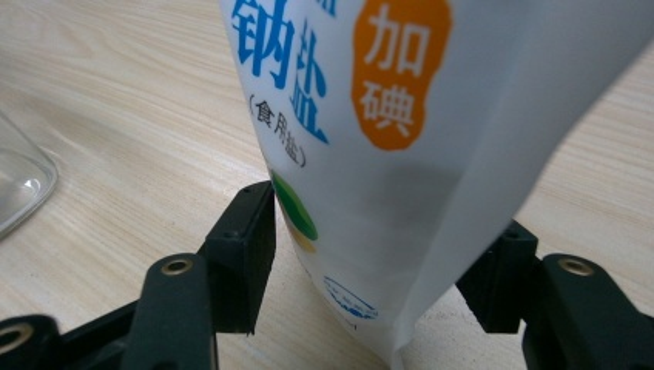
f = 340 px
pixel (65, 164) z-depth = 18 centimetres.
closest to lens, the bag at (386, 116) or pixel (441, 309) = The bag at (386, 116).
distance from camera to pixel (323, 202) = 6 centimetres.
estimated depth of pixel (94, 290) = 14 centimetres.
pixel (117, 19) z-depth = 28 centimetres.
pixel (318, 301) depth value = 14 centimetres.
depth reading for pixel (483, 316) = 8 centimetres.
